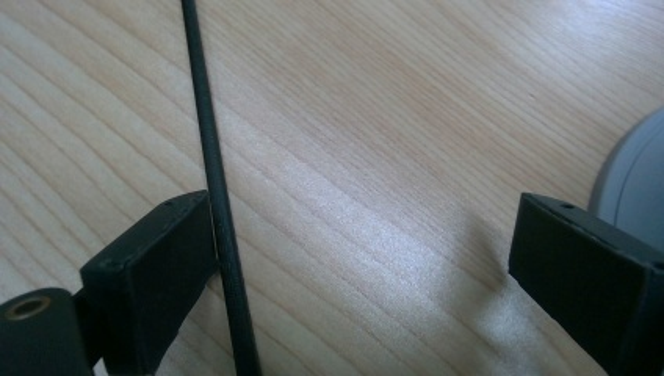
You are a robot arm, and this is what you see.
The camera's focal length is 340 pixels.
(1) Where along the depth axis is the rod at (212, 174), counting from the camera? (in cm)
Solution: 11 centimetres
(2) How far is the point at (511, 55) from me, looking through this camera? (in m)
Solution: 0.13 metres
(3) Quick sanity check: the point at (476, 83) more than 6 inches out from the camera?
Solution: no
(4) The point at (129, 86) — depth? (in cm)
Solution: 12 centimetres
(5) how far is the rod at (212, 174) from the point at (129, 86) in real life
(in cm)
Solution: 4 centimetres
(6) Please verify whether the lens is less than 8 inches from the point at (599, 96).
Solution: yes
